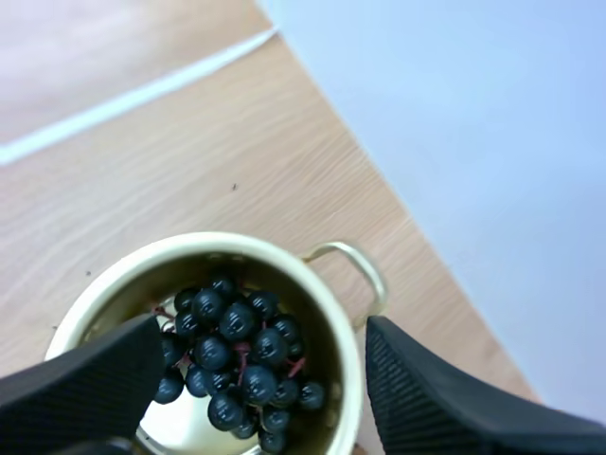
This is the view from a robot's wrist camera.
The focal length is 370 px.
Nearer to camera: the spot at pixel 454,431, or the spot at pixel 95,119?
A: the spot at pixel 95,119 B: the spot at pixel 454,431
B
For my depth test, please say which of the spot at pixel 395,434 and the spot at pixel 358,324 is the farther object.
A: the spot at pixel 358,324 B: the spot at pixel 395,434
A
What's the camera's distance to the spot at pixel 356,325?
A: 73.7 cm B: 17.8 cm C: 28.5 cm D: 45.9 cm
C
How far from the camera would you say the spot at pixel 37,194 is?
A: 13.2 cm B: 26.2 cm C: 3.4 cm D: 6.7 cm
B
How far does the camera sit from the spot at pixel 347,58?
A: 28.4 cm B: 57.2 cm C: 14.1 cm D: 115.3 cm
A
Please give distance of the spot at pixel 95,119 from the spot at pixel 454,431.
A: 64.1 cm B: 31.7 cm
B
